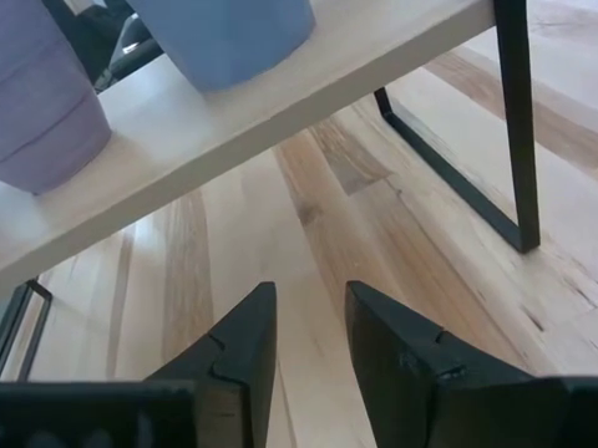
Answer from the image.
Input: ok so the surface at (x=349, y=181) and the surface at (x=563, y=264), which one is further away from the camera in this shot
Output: The surface at (x=349, y=181)
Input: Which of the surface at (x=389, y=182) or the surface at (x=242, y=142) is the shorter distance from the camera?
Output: The surface at (x=242, y=142)
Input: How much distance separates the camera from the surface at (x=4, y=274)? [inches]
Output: Approx. 6.7 in
